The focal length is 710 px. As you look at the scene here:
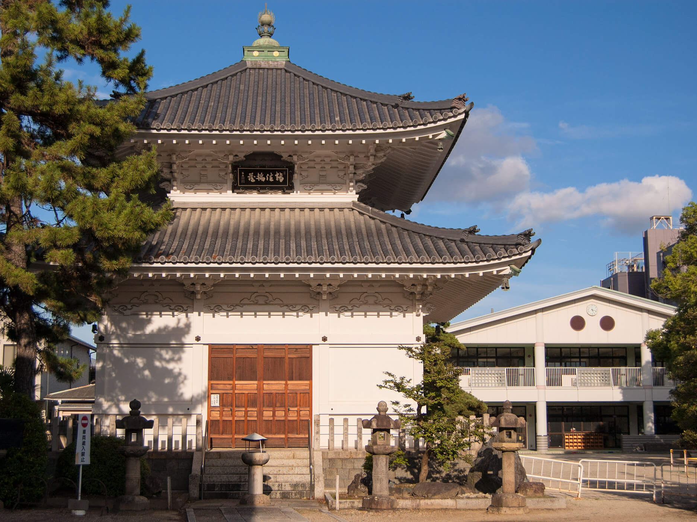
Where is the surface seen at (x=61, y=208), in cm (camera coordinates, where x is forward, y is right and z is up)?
(1370, -556, 101)

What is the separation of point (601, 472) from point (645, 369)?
14.9 m

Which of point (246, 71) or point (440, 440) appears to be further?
point (246, 71)

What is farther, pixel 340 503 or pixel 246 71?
pixel 246 71

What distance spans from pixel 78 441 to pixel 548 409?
34.6 m

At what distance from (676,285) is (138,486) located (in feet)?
72.7

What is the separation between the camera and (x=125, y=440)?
46.1ft

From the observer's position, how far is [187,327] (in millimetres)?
17424

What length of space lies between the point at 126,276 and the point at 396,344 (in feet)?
21.9

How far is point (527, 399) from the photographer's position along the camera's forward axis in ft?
131

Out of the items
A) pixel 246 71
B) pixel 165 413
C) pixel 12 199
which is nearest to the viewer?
pixel 12 199

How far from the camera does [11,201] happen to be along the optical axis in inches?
547

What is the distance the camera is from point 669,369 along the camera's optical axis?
29.7 m

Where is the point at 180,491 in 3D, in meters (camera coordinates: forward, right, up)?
(15.61, -3.70, -5.09)

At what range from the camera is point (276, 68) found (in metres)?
22.2

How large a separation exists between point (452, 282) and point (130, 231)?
838cm

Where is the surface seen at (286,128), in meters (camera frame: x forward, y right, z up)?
(17.77, -1.55, 3.33)

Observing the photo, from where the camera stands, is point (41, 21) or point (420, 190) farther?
point (420, 190)

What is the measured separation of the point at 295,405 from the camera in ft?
57.2

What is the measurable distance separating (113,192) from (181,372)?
5.28m

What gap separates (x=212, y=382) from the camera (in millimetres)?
17392

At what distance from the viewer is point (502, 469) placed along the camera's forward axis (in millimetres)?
14662

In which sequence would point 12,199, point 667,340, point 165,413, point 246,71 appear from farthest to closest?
1. point 667,340
2. point 246,71
3. point 165,413
4. point 12,199
